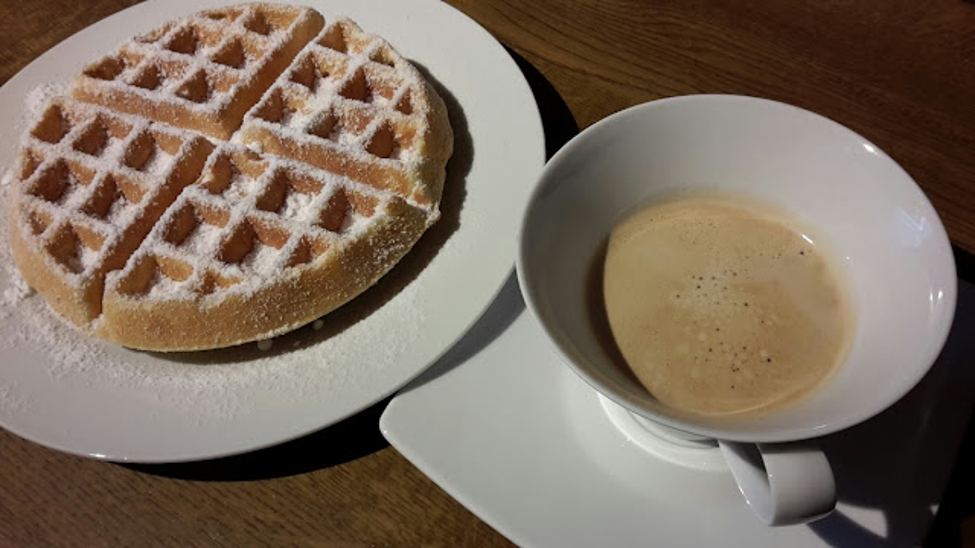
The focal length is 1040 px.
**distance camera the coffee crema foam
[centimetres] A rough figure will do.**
~28 cm

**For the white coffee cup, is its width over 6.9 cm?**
Yes

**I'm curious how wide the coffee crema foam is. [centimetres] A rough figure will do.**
~7 cm

